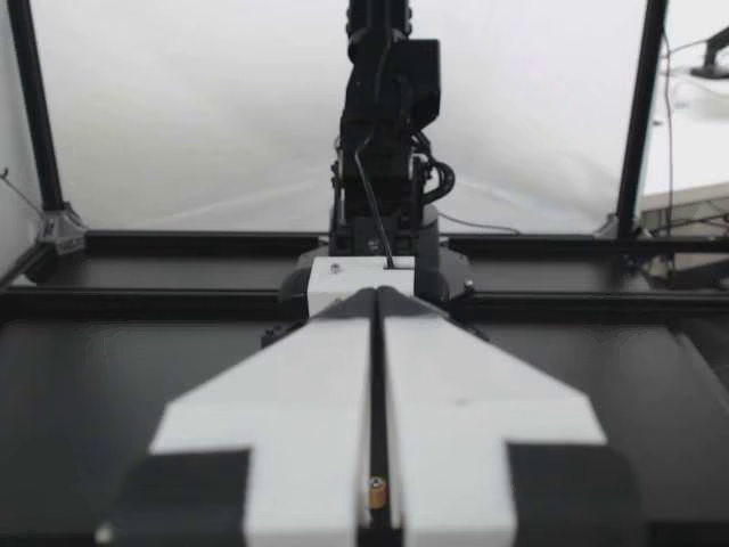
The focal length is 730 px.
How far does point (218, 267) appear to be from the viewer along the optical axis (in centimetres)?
90.7

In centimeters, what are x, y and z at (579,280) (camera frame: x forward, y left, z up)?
(88.1, -23.3, -1.4)

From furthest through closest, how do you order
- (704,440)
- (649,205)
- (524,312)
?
1. (649,205)
2. (524,312)
3. (704,440)

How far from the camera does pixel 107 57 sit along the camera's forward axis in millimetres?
921

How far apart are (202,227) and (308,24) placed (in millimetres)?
314

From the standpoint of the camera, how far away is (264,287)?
2.762 ft

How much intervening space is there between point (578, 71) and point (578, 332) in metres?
0.369

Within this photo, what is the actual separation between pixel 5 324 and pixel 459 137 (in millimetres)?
591

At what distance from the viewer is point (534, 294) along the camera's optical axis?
0.815m

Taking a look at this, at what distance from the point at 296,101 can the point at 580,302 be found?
44.3 cm

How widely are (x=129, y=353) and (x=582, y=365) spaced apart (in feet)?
1.457

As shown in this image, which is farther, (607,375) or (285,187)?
(285,187)

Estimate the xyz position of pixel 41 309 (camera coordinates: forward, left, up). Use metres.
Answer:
(0.802, 0.382, -0.044)

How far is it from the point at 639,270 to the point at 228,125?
1.840 feet

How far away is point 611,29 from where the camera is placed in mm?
915

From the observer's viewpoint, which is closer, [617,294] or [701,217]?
[617,294]

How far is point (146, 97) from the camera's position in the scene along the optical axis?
943 millimetres

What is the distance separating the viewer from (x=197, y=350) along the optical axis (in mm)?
725

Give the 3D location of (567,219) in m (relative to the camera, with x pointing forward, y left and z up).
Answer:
(1.021, -0.253, 0.071)

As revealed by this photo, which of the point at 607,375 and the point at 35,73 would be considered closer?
the point at 607,375

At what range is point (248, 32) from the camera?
912 mm

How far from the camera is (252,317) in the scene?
78.7 cm

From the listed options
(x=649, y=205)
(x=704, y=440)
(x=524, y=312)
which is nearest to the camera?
(x=704, y=440)
